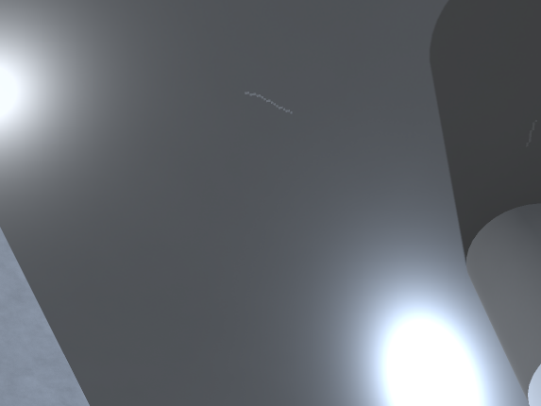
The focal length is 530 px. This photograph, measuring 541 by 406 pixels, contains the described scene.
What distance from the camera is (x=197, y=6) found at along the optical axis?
0.160 m

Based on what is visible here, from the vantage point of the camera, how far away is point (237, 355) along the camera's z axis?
0.232 meters

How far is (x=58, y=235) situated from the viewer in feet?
0.667

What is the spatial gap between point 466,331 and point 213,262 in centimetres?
11.1

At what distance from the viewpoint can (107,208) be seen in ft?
0.644

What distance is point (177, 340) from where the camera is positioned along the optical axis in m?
0.229

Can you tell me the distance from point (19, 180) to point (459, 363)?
0.195 metres

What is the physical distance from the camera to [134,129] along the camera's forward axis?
7.10 inches

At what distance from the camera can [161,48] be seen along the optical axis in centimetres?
16.7

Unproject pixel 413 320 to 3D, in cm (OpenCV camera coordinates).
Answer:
(6.0, 4.9, 21.8)

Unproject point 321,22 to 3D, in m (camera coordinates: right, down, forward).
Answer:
(0.016, -0.055, 0.161)

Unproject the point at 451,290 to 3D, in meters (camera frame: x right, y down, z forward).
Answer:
(0.073, 0.035, 0.210)

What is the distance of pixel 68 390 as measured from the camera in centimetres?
126.5

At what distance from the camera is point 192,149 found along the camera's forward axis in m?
0.183
